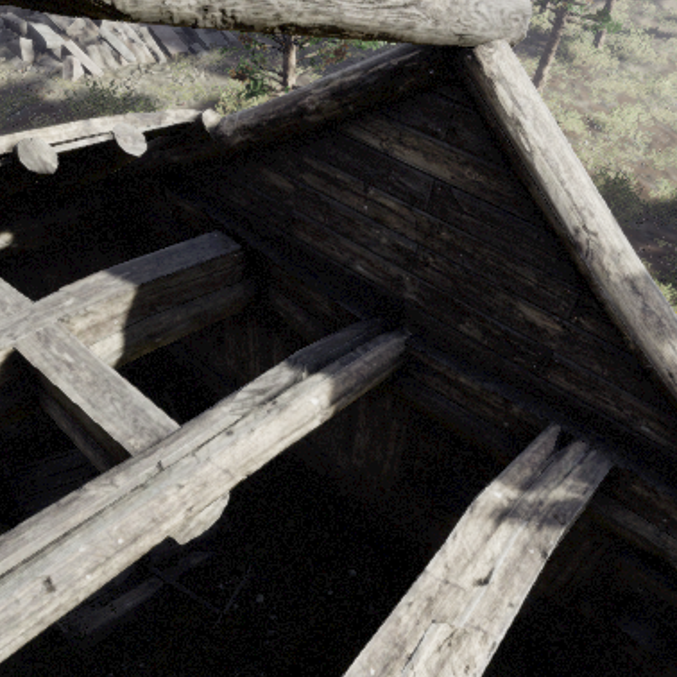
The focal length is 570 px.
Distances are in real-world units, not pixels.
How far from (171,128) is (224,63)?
13.6 m

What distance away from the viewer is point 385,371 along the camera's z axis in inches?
210

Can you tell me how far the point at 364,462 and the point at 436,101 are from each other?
445cm

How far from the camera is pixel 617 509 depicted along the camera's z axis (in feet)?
15.1

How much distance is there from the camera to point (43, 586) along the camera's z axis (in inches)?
134

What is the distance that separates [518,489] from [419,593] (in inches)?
45.6

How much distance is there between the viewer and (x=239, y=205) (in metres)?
6.56

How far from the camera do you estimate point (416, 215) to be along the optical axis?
5.07m

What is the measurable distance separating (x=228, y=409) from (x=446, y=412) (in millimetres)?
2136

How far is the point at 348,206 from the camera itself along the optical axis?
18.2 ft

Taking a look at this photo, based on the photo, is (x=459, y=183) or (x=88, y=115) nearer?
(x=459, y=183)

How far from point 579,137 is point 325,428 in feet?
48.7

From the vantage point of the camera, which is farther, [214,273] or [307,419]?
[214,273]

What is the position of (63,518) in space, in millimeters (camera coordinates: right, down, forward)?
(-1656, 1123, 3707)

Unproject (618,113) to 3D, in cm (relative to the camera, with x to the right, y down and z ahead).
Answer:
(919, -727, 1813)

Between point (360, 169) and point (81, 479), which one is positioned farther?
point (81, 479)

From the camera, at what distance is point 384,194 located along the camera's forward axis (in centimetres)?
522

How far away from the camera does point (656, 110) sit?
19.2m

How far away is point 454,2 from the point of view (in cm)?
362

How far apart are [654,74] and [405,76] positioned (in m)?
22.3

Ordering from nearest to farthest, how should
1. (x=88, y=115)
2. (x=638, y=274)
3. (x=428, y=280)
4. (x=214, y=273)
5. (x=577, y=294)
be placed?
(x=638, y=274) → (x=577, y=294) → (x=428, y=280) → (x=214, y=273) → (x=88, y=115)

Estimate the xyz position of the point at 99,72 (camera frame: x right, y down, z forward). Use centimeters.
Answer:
(-626, -709, 1706)

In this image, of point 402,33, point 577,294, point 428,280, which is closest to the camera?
point 402,33
